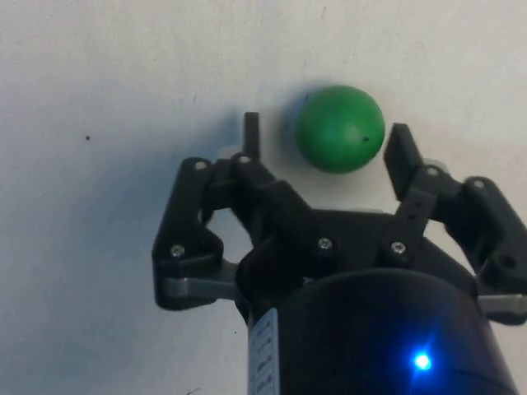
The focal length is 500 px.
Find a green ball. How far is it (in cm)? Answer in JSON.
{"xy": [339, 136], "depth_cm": 22.6}
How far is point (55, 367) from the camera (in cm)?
34.4
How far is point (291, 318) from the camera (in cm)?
11.8
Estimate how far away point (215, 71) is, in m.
0.239
